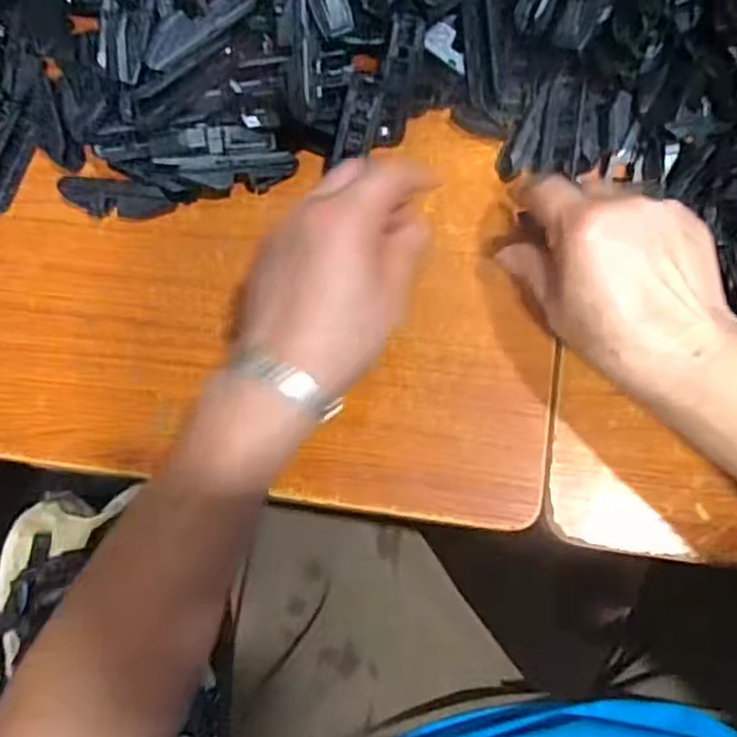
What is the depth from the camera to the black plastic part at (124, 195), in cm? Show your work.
Edges: (61, 196), (176, 202)
Physical span across the view ≈ 7.2 cm
Apparent span = sqrt((176 - 61)^2 + (202 - 196)^2) = 115 px
Focal length ≈ 700 px
Depth = focal length * physical span / apparent span = 700 * 7.2 / 115 = 43.8 cm
